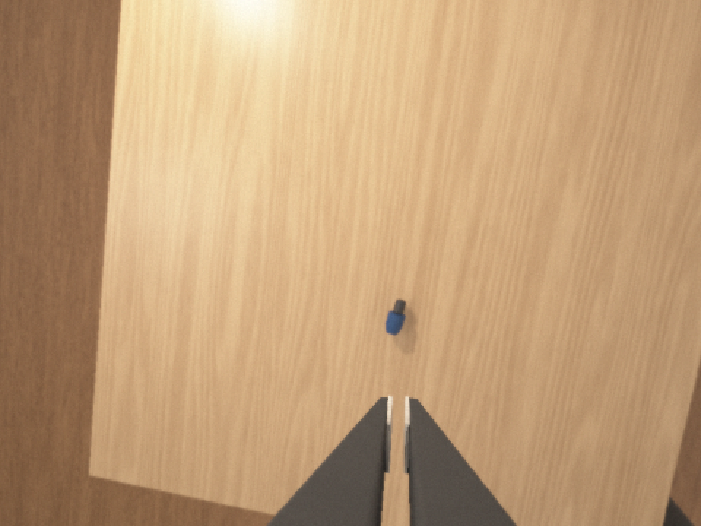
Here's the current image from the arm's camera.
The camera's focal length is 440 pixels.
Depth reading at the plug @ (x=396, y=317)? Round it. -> 0.43m
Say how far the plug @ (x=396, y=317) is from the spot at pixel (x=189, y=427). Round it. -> 0.27m
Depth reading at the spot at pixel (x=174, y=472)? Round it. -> 0.51m
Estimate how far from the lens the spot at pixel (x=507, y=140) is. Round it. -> 0.41m
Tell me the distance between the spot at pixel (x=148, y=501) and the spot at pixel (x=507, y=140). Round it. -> 1.44m
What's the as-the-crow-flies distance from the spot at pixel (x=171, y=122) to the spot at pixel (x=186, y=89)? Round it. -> 0.04m
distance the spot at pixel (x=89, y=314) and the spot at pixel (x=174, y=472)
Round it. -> 0.97m
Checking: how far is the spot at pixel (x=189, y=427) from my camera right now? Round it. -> 0.50m
